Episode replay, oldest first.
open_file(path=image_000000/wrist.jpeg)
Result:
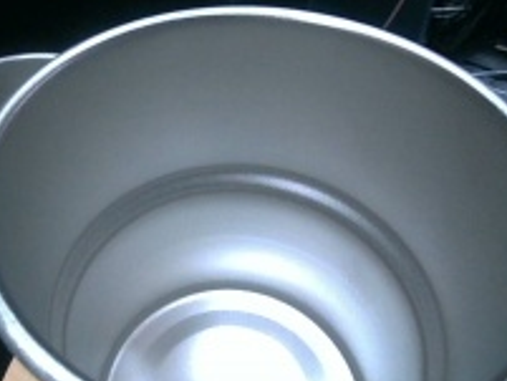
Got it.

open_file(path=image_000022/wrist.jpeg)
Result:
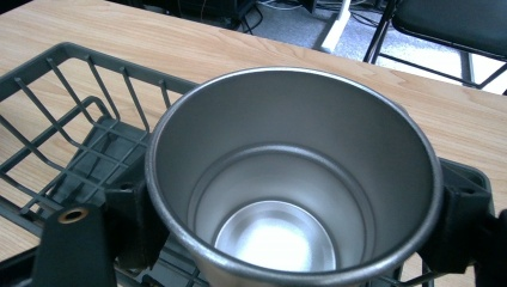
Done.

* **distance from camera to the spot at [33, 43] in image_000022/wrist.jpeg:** 341 millimeters
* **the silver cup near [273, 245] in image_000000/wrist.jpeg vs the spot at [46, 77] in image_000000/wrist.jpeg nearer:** the spot at [46, 77] in image_000000/wrist.jpeg
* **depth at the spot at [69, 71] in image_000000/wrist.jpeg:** 85 millimeters
